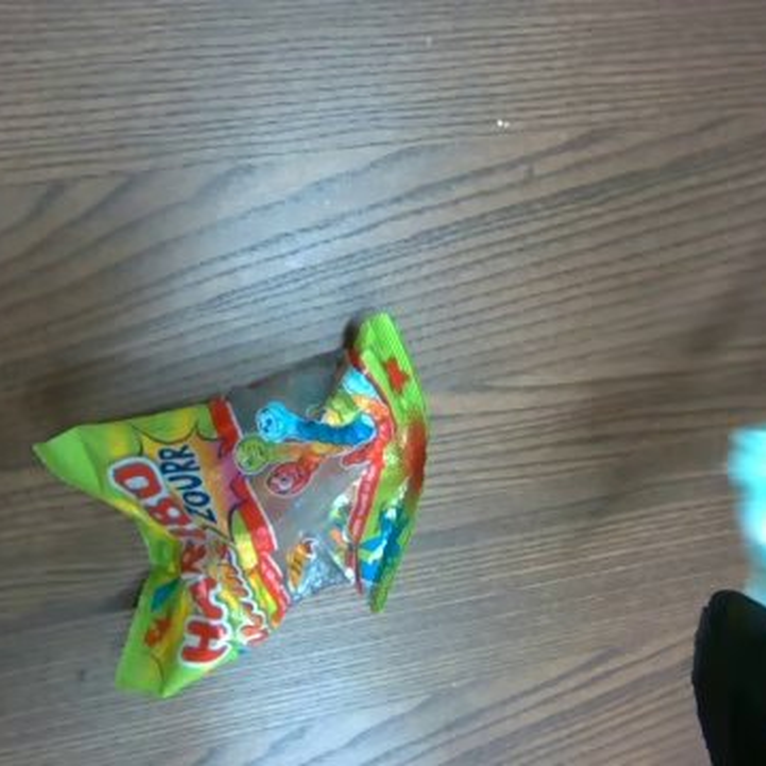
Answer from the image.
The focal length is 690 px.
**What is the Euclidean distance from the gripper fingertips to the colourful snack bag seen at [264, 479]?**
approx. 19.3 cm

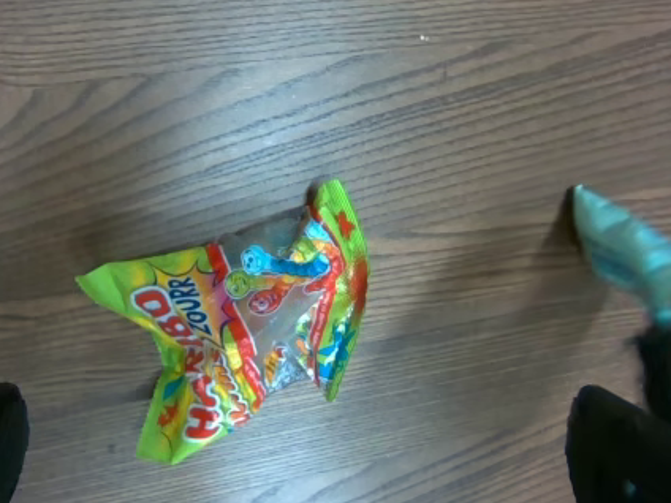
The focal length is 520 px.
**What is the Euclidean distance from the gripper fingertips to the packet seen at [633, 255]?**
approx. 30.9 cm

